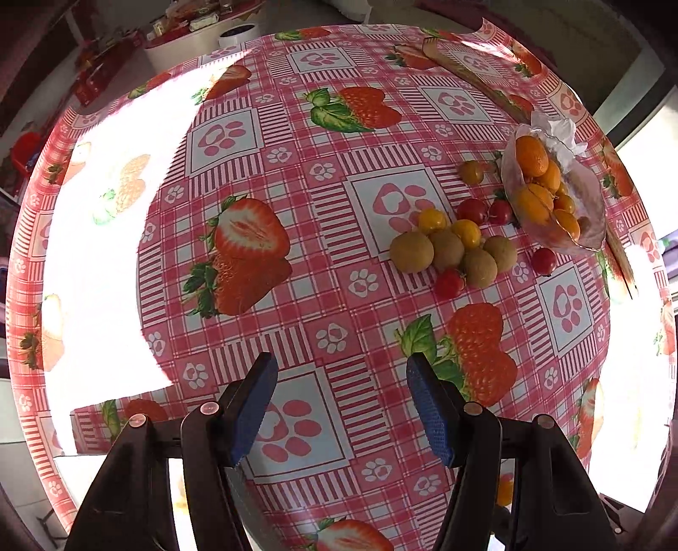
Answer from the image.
In camera coordinates, pixel (216, 294) has a depth of 16.2 centimeters.
In camera coordinates, pixel (304, 476) has a depth of 13.6 centimeters.
In camera coordinates, pixel (416, 452) has a depth of 14.3 centimeters.
In camera coordinates, pixel (519, 256) has a depth of 17.8 centimeters.
In camera coordinates, pixel (393, 179) has a depth of 18.8 centimeters.
In camera coordinates, pixel (461, 87) has a depth of 23.2 centimeters.
From where the picture was taken, pixel (409, 306) is about 16.5 centimeters away.
